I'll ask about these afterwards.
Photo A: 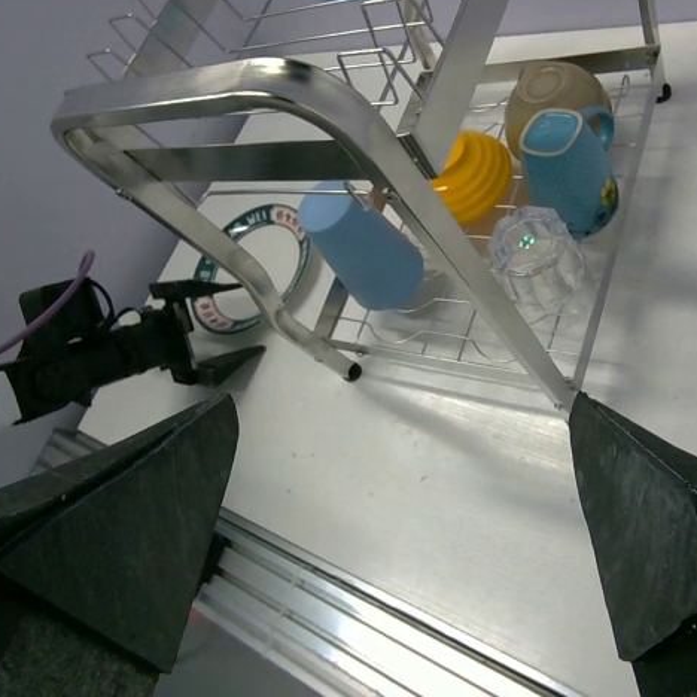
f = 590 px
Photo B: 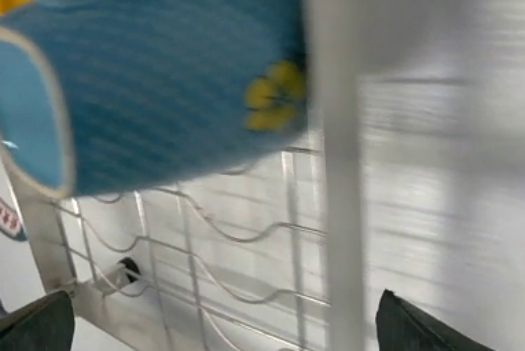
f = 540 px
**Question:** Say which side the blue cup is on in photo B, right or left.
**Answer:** left

